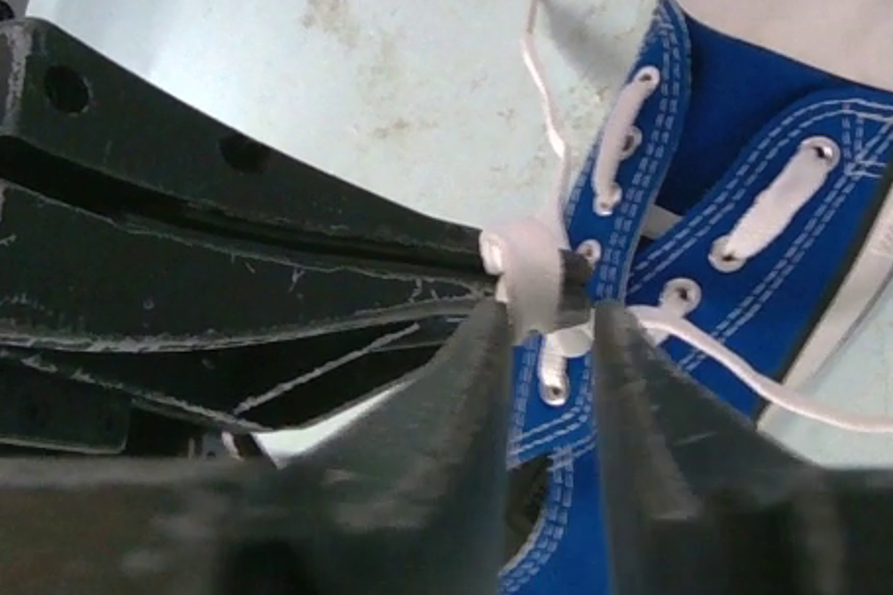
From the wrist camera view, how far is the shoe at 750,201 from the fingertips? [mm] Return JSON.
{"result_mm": 81}
